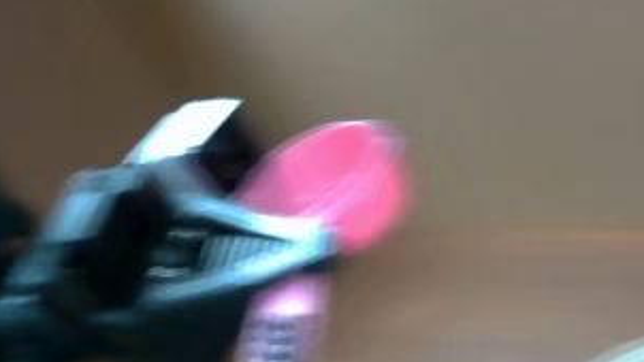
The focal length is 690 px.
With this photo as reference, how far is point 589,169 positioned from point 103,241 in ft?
1.892

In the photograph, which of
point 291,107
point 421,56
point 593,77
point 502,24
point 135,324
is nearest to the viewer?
point 135,324

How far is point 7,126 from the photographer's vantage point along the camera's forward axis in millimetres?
923

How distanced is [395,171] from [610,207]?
0.508m

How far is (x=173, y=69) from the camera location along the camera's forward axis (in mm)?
1016

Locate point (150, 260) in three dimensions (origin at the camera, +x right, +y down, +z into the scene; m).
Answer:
(-0.068, 0.032, 0.297)

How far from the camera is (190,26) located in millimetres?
1024

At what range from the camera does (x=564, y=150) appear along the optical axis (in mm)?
734

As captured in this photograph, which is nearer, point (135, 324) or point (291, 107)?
point (135, 324)

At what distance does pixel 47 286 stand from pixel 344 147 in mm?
143

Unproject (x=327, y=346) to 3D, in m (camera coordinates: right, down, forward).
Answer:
(0.010, 0.201, 0.854)

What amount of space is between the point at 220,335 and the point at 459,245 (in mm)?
655

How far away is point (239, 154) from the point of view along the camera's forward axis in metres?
0.352

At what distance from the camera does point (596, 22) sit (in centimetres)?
61.6

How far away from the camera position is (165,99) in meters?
1.010

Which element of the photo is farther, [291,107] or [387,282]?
[291,107]

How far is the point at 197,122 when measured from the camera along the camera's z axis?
0.358m

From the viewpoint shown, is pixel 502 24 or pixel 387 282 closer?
pixel 502 24

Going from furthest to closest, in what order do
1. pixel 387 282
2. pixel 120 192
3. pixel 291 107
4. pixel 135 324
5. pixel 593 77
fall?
pixel 291 107 → pixel 387 282 → pixel 593 77 → pixel 120 192 → pixel 135 324

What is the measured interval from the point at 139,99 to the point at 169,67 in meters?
0.062

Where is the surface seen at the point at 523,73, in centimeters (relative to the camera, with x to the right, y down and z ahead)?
(21.6, -11.5, 71.5)

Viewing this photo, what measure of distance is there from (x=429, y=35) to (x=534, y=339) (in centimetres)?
35.8

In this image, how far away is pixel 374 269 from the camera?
96.9 centimetres
